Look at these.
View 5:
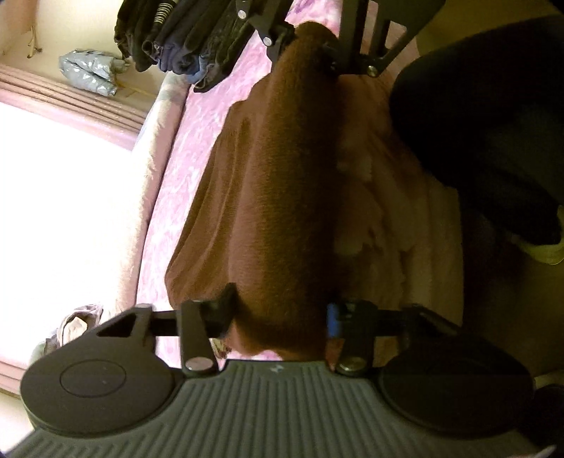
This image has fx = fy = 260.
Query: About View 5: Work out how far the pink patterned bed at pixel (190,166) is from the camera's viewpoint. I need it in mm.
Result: approx. 565 millimeters
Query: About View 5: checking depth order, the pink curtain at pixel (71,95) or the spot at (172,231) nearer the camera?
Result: the spot at (172,231)
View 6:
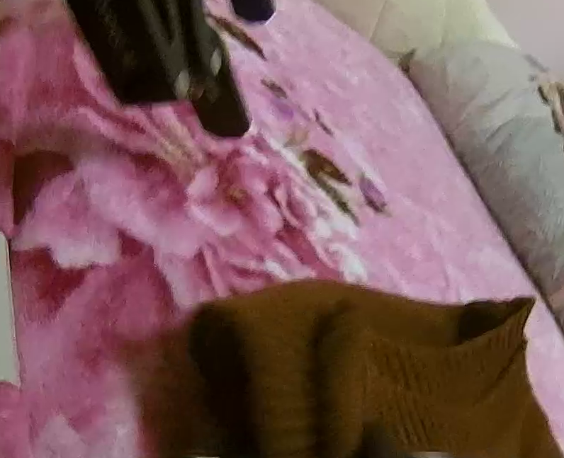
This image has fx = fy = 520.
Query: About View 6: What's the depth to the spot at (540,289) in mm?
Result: approx. 690 millimeters
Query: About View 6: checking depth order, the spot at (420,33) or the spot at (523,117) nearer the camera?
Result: the spot at (523,117)
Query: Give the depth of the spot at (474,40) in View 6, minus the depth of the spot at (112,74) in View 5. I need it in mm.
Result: -509 millimeters
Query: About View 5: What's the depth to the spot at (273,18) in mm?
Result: approx. 129 millimeters
